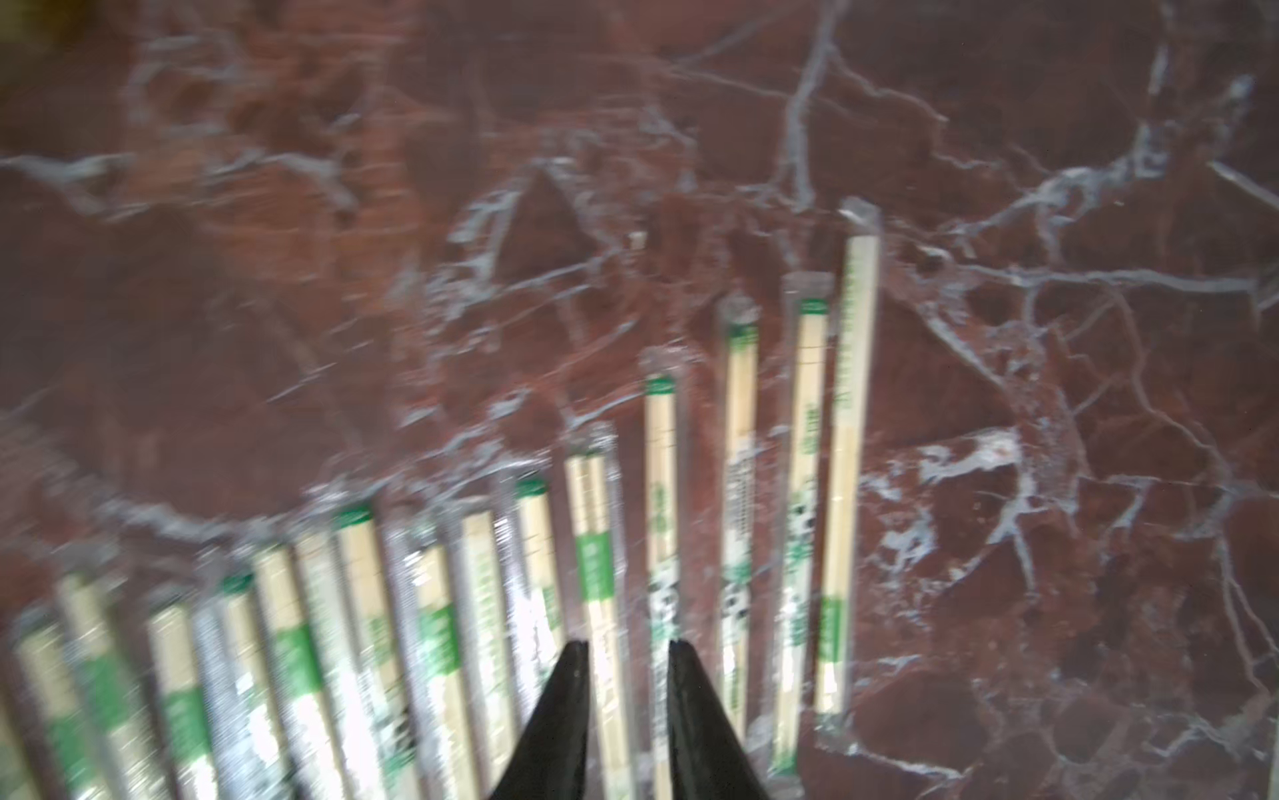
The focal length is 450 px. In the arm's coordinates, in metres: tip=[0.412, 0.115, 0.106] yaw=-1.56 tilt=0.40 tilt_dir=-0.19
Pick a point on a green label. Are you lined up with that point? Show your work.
Green label: at (593, 545)
Spot straight below the gripper: (609, 515)
Error right in the picture ≈ -0.007 m
Error up in the picture ≈ -0.011 m
Picture right, in the arm's axes = (cos(yaw), sin(yaw)) = (cos(-1.56), sin(-1.56)) = (0.011, -1.000)
Picture up, in the arm's axes = (-sin(yaw), cos(yaw)) = (1.000, 0.011)
Move = error right × picture right + error up × picture up = -0.007 × (0.011, -1.000) + (-0.011) × (1.000, 0.011) = (-0.011, 0.007) m
Goal = tip + move = (0.412, 0.115) + (-0.011, 0.007) = (0.401, 0.122) m
Length of the move = √((-0.011)² + 0.007²) = 0.013 m
Lined up (within 0.02 m)? 0.013 < 0.02, so yes
